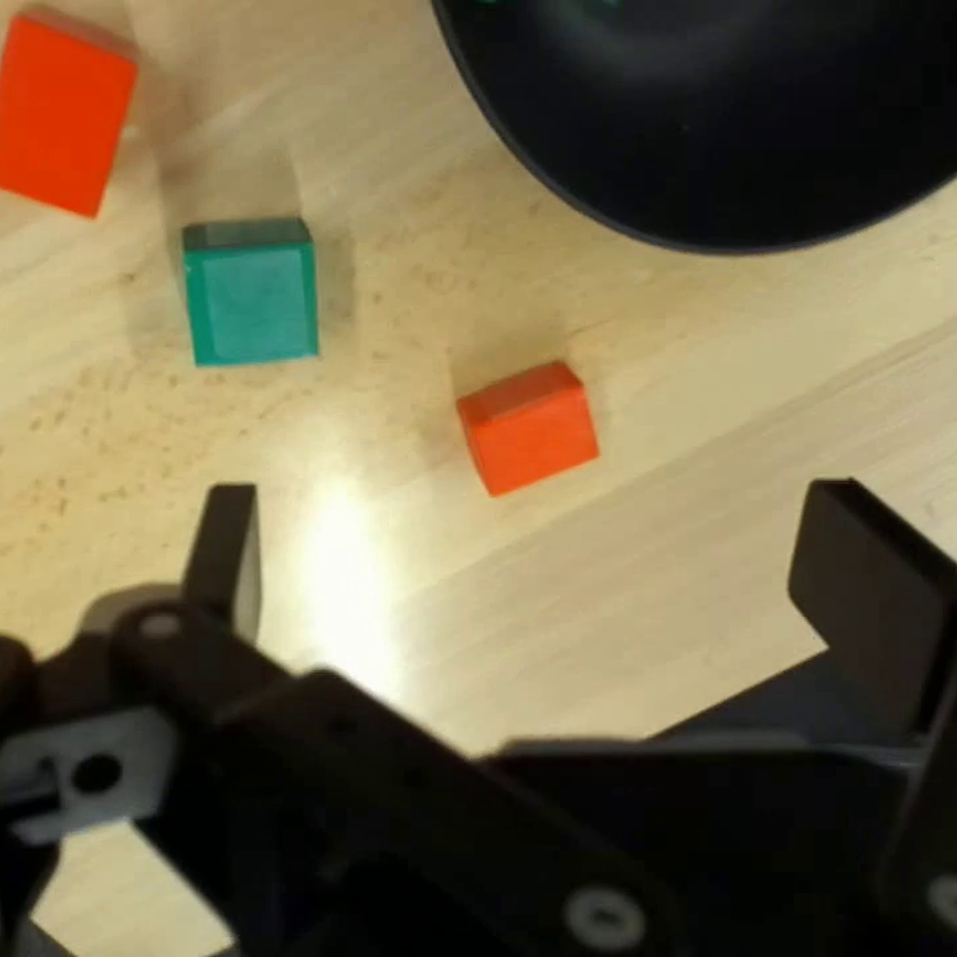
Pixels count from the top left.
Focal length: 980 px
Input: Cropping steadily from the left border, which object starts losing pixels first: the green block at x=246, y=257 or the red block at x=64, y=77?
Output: the red block
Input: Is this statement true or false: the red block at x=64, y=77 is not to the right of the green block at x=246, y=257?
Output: true
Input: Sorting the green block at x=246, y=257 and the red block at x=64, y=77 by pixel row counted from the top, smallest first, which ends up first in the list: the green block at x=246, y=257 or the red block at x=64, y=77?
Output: the red block
